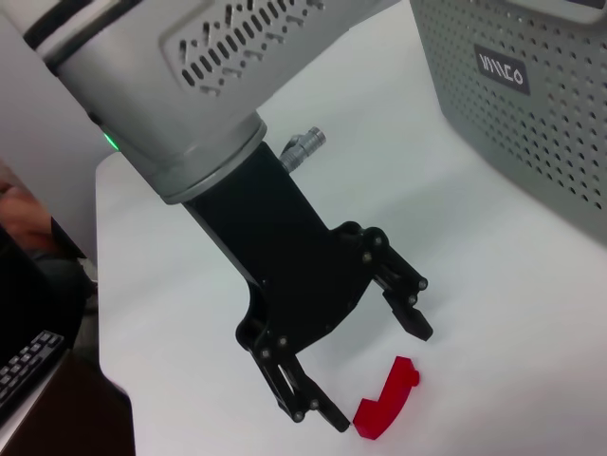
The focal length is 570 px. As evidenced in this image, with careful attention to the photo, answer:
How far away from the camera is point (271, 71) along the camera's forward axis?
8.37 inches

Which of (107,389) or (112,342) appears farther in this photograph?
(107,389)

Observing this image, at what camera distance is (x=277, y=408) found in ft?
1.174

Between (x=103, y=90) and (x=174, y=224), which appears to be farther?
(x=174, y=224)

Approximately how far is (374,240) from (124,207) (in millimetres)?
430

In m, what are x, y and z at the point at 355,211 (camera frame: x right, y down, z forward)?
(0.038, -0.017, 0.472)

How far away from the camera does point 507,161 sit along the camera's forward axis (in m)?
0.406

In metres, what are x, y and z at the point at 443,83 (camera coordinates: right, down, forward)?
(0.105, -0.116, 0.452)

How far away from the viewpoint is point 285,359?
0.266m

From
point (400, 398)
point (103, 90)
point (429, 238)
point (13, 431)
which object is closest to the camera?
point (103, 90)

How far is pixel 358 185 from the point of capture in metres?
0.496

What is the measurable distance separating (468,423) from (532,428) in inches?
1.25

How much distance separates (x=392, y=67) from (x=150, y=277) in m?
0.340

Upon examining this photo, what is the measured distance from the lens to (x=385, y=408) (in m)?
0.323

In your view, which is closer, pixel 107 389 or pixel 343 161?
pixel 343 161

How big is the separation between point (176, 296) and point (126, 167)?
0.284 metres

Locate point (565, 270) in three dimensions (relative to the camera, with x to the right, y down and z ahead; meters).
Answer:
(0.155, 0.023, 0.351)

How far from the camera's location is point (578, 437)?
0.278 m

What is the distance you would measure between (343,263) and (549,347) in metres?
0.137

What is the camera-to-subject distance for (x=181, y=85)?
20.0 cm

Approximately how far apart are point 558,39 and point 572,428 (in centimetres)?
18.8

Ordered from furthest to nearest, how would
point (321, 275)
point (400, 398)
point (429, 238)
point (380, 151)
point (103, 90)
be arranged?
point (380, 151) → point (429, 238) → point (400, 398) → point (321, 275) → point (103, 90)

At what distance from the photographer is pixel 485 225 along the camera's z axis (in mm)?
405
